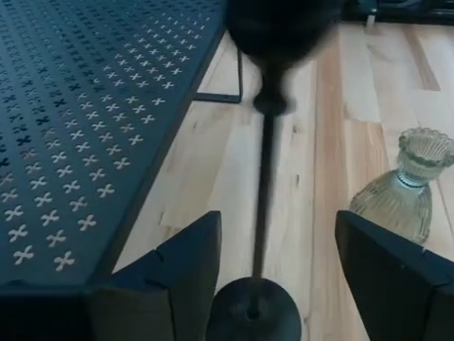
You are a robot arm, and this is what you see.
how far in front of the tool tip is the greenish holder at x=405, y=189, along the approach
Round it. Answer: approx. 5 in
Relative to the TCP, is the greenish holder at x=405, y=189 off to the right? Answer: yes
